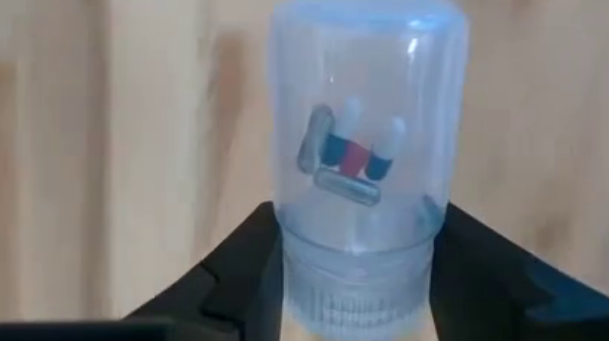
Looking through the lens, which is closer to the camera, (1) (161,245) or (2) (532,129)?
(2) (532,129)

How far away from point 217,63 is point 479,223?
0.118 m

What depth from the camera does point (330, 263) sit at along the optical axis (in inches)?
3.71

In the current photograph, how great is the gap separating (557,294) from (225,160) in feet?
0.449

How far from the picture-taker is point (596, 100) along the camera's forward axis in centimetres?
15.6

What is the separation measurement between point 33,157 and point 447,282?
18.2 cm

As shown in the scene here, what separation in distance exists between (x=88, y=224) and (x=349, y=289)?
14.5cm

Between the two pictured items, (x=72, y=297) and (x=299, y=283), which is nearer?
(x=299, y=283)

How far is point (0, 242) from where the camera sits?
0.212 m

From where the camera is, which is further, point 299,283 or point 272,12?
point 272,12

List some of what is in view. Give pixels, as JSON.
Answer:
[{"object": "clear bottle", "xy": [370, 153]}]

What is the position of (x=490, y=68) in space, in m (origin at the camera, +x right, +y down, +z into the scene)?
(0.063, -0.034, 0.160)

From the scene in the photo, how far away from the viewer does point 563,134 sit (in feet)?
0.524

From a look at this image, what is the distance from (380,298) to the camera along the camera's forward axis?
95 millimetres

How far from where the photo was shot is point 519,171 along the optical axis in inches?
6.49

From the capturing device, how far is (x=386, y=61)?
87 millimetres

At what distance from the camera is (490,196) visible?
0.552ft

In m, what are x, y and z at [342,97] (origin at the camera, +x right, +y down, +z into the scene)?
(0.007, -0.014, 0.089)
